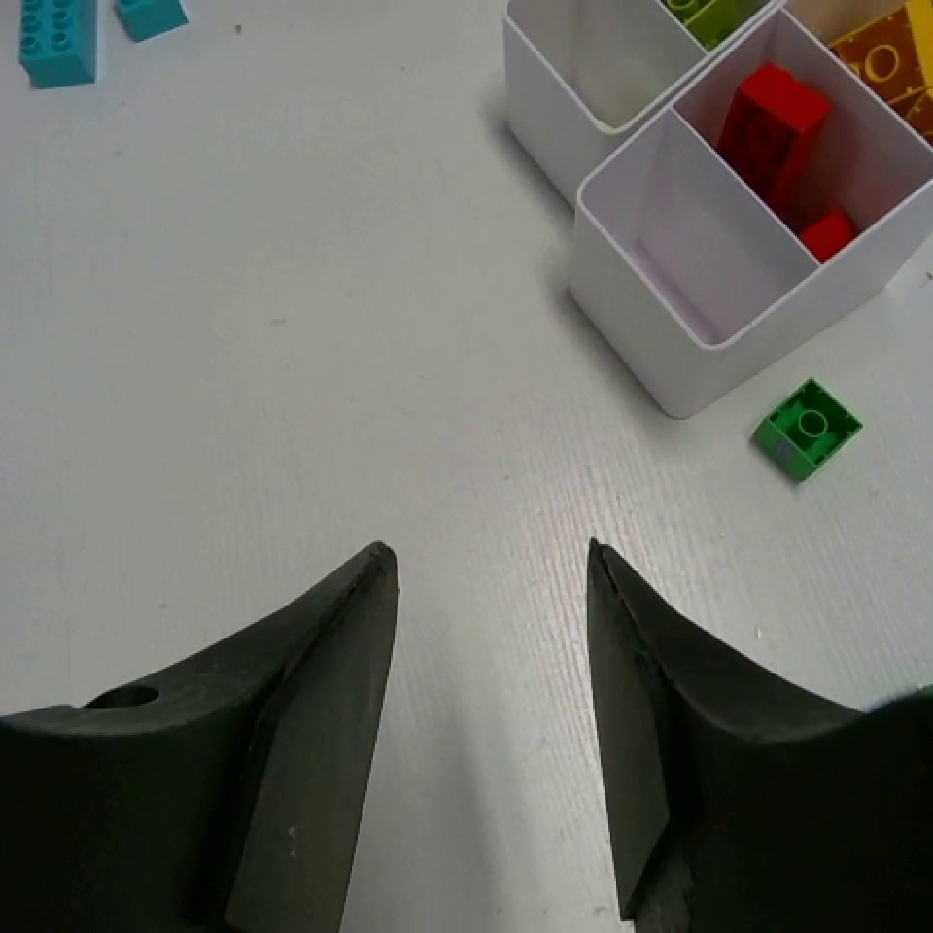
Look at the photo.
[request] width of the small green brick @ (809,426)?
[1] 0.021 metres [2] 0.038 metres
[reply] [2] 0.038 metres
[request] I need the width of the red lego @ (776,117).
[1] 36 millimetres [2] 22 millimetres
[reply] [1] 36 millimetres
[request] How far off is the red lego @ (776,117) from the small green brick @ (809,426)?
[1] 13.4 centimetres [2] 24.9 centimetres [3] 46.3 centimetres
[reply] [1] 13.4 centimetres
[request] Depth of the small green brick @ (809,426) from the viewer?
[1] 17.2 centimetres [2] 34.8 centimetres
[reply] [2] 34.8 centimetres
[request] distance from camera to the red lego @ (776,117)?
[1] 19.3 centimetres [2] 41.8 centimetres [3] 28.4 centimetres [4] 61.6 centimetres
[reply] [3] 28.4 centimetres
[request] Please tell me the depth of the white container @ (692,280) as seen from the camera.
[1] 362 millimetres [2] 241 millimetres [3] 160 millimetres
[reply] [1] 362 millimetres
